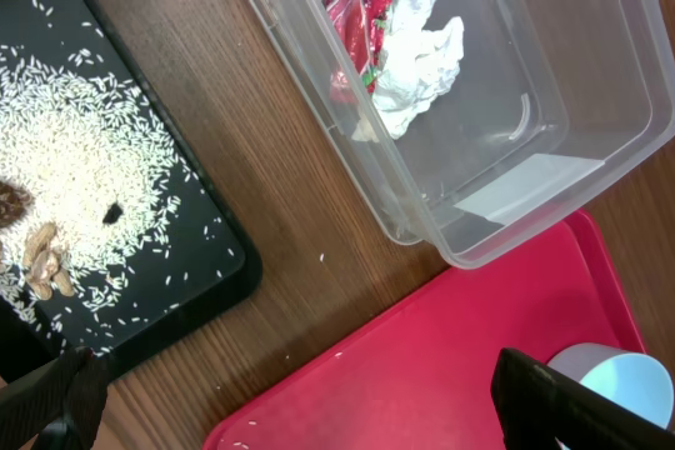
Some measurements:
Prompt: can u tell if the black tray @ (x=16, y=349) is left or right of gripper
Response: left

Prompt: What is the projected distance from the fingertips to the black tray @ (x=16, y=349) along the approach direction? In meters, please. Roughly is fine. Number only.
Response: 0.15

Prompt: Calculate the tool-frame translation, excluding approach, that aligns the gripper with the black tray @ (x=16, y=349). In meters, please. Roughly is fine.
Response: 0.21 to the left / 0.14 down

